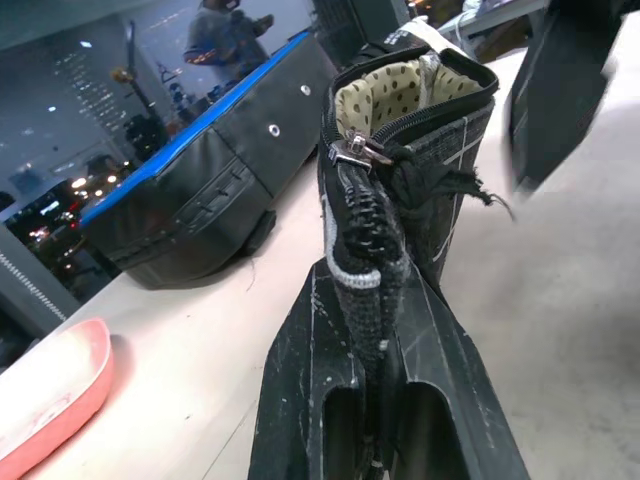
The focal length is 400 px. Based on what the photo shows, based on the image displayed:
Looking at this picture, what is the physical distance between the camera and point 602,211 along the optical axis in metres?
0.213

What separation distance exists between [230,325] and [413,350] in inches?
10.87

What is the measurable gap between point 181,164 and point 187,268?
0.382 ft

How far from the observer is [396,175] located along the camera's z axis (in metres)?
0.089

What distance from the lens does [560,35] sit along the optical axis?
0.111 meters

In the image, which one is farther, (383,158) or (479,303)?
(479,303)

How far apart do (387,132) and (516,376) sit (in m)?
0.121

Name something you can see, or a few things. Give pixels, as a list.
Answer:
- grid pouch (406, 151)

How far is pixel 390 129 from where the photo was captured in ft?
0.336

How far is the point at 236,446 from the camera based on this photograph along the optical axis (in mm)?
208

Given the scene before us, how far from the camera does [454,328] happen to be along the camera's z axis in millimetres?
67

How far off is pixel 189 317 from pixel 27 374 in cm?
15.5

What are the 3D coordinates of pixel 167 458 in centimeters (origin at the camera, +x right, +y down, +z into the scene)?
(-8.7, 12.6, 22.7)

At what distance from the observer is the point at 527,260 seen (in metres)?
0.211

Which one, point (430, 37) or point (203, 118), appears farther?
point (203, 118)

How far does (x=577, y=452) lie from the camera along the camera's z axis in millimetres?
128

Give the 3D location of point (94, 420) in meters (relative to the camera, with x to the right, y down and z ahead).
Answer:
(-0.172, 0.138, 0.301)
